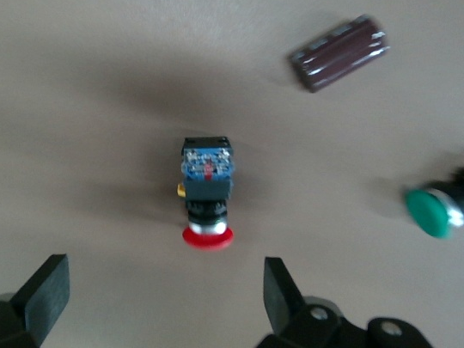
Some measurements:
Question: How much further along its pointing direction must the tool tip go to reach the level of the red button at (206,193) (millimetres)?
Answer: 70 millimetres.

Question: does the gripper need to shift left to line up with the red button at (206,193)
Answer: No.

